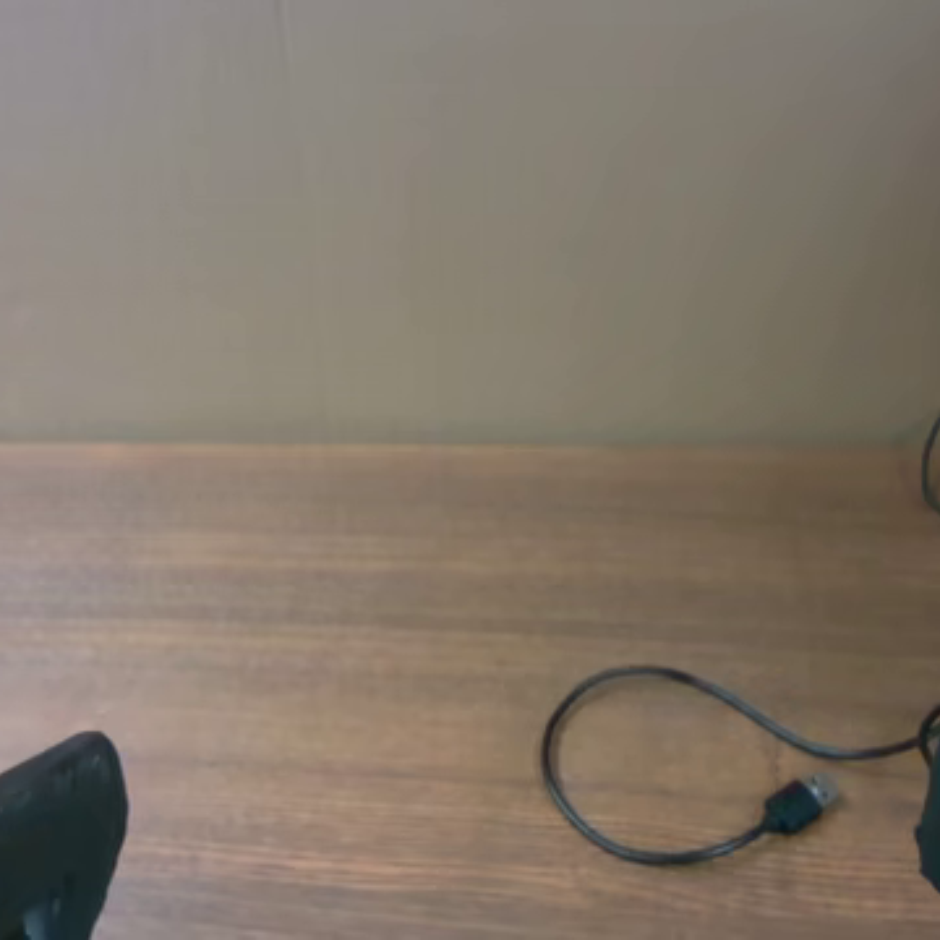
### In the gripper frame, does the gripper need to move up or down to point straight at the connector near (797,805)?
down

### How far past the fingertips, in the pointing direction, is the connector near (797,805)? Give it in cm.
16.6 cm

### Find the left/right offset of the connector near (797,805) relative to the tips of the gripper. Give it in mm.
97 mm to the right

